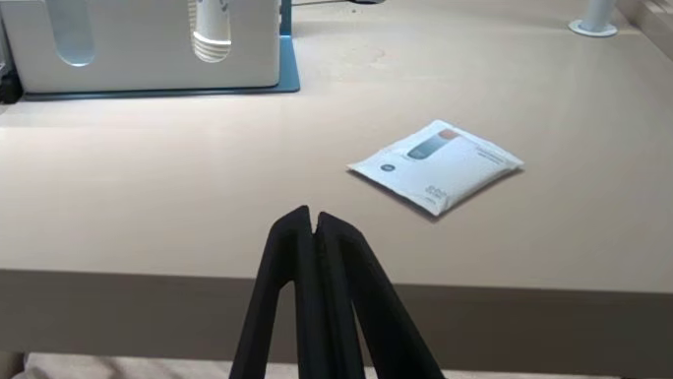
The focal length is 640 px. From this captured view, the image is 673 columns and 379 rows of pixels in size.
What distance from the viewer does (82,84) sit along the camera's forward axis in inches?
25.99

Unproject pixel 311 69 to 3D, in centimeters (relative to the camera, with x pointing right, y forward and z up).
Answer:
(-3.2, 74.5, 13.5)

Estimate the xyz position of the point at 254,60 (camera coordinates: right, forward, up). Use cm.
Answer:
(-8.8, 67.5, 13.3)

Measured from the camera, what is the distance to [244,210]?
514 millimetres

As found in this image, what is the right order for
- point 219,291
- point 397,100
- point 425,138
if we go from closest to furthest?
point 219,291 < point 425,138 < point 397,100

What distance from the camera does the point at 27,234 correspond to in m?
0.47

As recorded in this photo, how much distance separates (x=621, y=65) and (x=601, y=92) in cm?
8.3

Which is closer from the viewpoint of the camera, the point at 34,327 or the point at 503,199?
the point at 34,327

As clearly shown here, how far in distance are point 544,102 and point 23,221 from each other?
20.31 inches

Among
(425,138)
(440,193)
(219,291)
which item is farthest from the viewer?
(425,138)

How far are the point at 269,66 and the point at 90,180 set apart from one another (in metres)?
0.23

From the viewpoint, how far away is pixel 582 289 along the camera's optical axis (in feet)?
1.51

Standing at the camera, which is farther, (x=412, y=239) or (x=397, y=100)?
(x=397, y=100)

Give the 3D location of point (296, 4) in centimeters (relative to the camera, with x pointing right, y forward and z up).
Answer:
(-6.0, 92.0, 25.5)

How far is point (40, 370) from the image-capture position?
72.5 centimetres

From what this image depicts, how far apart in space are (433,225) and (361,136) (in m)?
0.14

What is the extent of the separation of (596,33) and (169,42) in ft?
1.74

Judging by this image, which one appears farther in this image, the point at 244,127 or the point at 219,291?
the point at 244,127

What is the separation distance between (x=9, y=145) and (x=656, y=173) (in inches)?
23.00

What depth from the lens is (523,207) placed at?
1.765 feet

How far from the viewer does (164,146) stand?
590mm

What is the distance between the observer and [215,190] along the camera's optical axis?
1.758 feet

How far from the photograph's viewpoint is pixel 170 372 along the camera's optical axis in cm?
74.2
